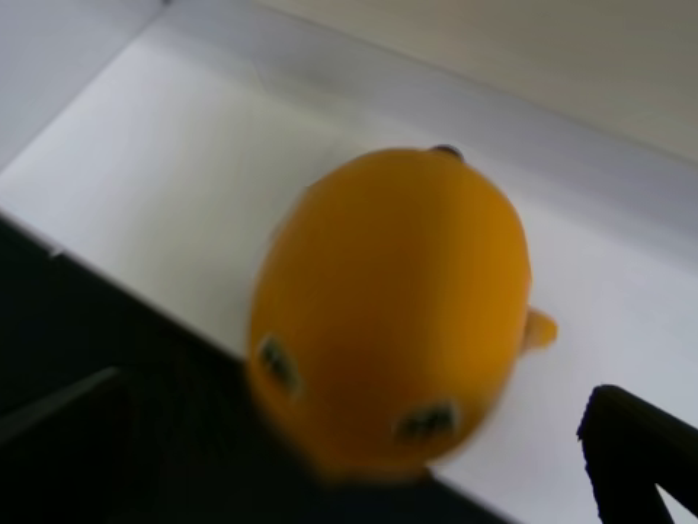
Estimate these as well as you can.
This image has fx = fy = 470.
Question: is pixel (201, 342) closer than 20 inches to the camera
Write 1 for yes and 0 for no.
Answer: 1

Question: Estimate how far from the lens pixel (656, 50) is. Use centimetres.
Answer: 21.4 centimetres

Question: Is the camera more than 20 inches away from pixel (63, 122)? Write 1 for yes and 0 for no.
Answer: 0

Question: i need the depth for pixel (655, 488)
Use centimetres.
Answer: 7.7 centimetres

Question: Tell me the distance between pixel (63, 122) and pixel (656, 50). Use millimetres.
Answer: 323 millimetres

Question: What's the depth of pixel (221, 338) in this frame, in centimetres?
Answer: 22.4 centimetres

